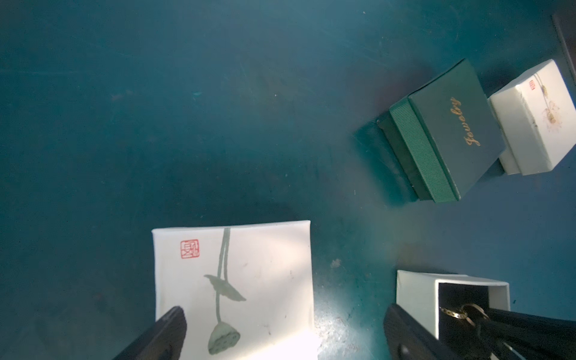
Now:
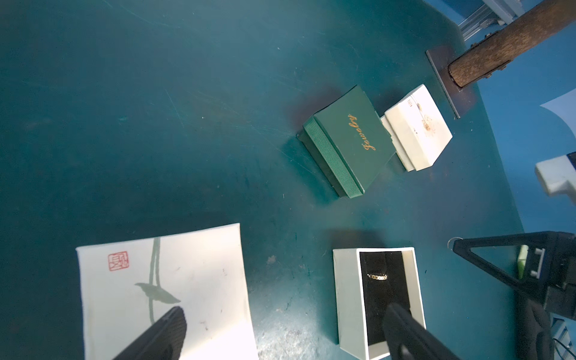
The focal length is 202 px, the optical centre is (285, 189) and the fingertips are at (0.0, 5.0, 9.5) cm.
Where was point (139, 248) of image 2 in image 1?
[209, 237]
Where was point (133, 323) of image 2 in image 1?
[200, 316]
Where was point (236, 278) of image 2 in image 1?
[303, 282]
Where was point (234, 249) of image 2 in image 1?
[303, 249]
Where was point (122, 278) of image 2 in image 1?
[192, 267]
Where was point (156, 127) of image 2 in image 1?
[228, 104]
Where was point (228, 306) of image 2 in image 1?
[293, 312]
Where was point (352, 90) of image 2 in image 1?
[457, 65]
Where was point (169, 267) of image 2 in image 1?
[237, 261]
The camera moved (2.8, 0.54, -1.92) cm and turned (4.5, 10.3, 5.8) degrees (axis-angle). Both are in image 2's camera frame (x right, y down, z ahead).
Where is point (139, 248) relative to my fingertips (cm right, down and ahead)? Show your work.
In image 1: (209, 237)
Lens distortion: small
Corrected for the turn = (209, 237) rotated by (-4.5, -10.3, -5.8) degrees = (168, 270)
Shift in x = 168 - 139 = 29 px
Pixels from centre = 168 - 285 = -117 px
Depth = (focal length * move right - pixels from centre * move ahead) / shift = (202 * 2.8 - (-117) * (-1.92)) / 29 = (565.6 - 224.64) / 29 = 340.96 / 29 = 11.8 cm
Right of the camera ≈ -8.6 cm
Down from the camera ≈ 3.2 cm
Offset = (right, down, depth) - fingertips = (-8.6, 3.2, 11.8) - (0.0, 5.0, 9.5) = (-8.6, -1.8, 2.3) cm
Is that point where the fingertips would close? no
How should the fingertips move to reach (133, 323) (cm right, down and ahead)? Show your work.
In image 1: (200, 316)
Lens distortion: small
Corrected for the turn = (200, 316) rotated by (-4.5, -10.3, -5.8) degrees = (163, 365)
Shift in y = 365 - 323 = 42 px
Pixels from centre = 365 - 189 = 176 px
Depth = (focal length * move down - pixels from centre * move ahead) / shift = (202 * 0.54 - 176 * (-1.92)) / 42 = (109.08 - (-337.92)) / 42 = 447 / 42 = 10.6 cm
Right of the camera ≈ -8.0 cm
Down from the camera ≈ 6.6 cm
Offset = (right, down, depth) - fingertips = (-8.0, 6.6, 10.6) - (0.0, 5.0, 9.5) = (-8.0, 1.6, 1.1) cm
Is that point where the fingertips would close? no
